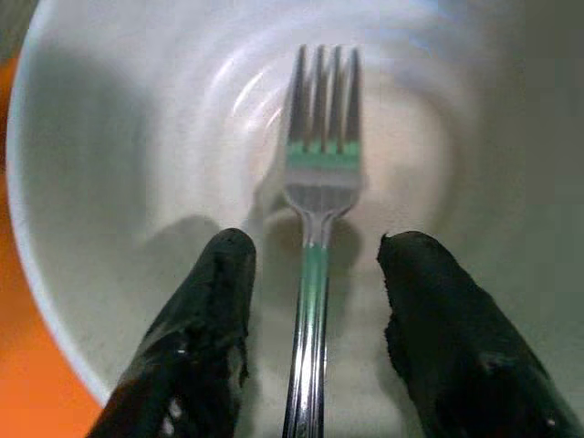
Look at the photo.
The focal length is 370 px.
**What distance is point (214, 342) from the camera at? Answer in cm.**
Depth: 6.6 centimeters.

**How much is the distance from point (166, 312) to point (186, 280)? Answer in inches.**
approx 0.4 inches

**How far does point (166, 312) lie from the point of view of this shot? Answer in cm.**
6.9 centimeters or so.

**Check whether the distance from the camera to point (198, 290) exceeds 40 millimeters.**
yes

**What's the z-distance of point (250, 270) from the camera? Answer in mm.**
Roughly 90 millimeters.

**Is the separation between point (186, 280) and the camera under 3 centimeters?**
no

